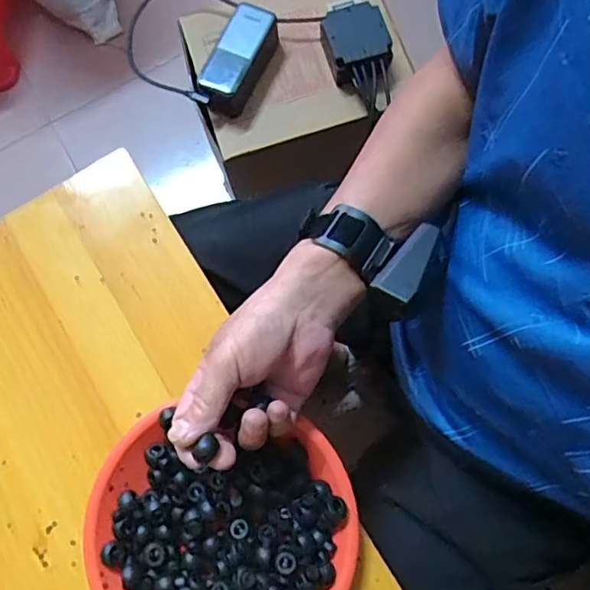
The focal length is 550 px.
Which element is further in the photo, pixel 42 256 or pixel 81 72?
pixel 81 72

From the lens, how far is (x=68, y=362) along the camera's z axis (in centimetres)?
46.8

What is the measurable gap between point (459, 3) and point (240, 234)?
0.843ft

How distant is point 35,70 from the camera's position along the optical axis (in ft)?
3.176

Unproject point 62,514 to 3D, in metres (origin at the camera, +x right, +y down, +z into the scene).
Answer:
(-0.182, 0.172, 0.441)

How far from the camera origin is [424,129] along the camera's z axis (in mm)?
398

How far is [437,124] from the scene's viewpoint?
0.400 meters

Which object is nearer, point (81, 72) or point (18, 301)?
point (18, 301)

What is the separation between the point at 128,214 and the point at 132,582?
29.3 cm

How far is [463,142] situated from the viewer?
407 mm

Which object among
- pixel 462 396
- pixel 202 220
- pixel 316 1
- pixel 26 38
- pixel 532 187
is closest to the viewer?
pixel 532 187

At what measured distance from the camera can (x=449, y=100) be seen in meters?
0.400

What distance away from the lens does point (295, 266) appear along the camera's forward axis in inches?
14.85

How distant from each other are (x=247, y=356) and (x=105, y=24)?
0.936m

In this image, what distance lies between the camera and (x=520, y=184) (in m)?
0.305

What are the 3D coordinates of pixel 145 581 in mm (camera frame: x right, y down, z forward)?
(-109, 208, 411)

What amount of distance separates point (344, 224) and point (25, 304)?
0.934ft

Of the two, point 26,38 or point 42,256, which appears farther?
point 26,38

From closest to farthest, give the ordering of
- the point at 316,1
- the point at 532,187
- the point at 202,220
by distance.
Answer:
the point at 532,187
the point at 202,220
the point at 316,1

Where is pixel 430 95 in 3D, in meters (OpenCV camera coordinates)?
(0.100, -0.147, 0.400)

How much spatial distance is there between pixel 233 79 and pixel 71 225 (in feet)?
0.927

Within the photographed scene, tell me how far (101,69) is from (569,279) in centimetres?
98.2

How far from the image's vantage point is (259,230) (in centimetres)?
51.2
